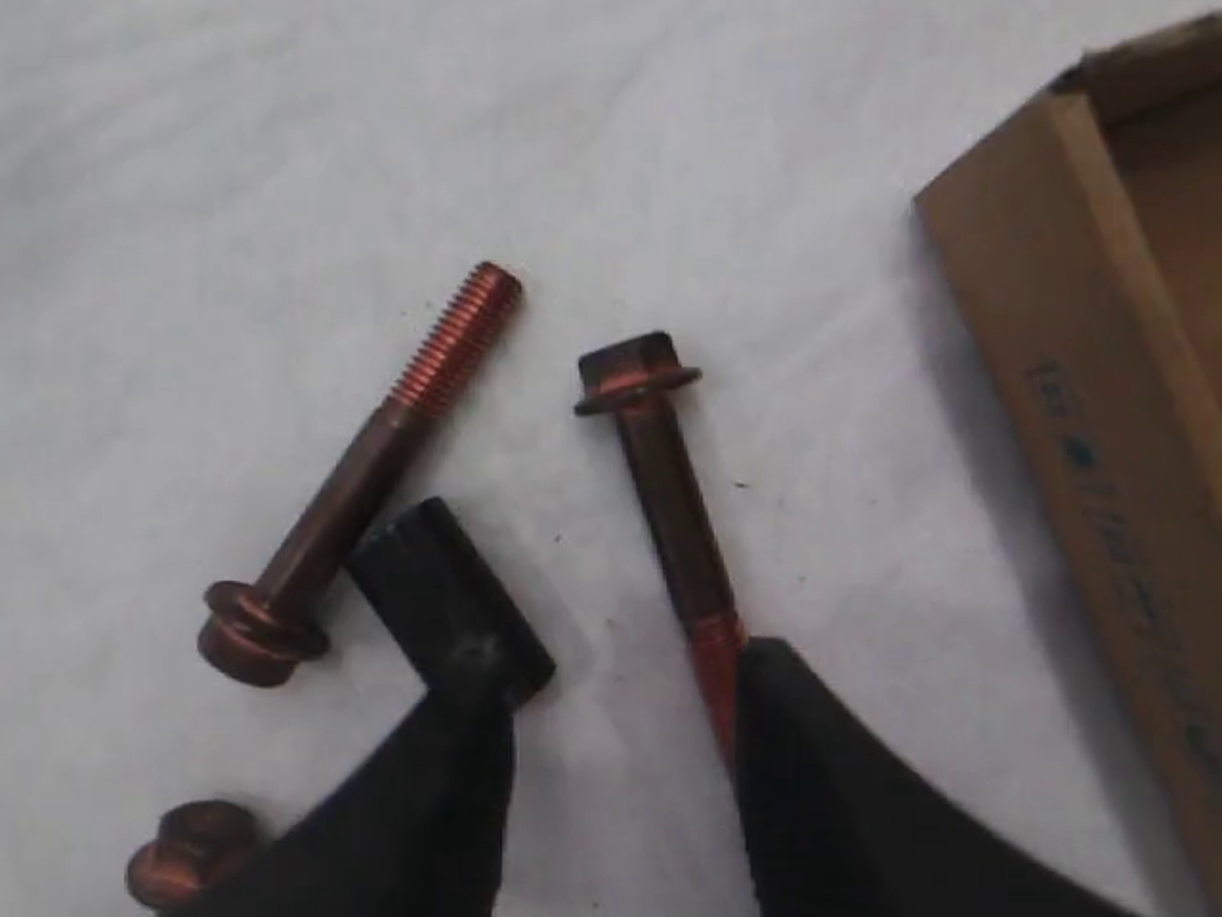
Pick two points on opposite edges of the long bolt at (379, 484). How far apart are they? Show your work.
True span ≈ 7.0 cm
Opposite edges: (224, 673), (498, 341)
Apparent span = √((498 − 224)² + (673 − 341)²) = 430 px
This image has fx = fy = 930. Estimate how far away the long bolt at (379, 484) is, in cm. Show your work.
Distance from the camera = focal length × true span / apparent span = 930 × 7.0 / 430 = 15.1 cm
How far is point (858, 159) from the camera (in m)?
0.168
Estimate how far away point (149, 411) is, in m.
0.168
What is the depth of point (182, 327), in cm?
16.8
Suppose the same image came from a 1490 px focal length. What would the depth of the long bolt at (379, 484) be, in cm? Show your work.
Distance from the camera = focal length × true span / apparent span = 1490 × 7.0 / 430 = 24.3 cm
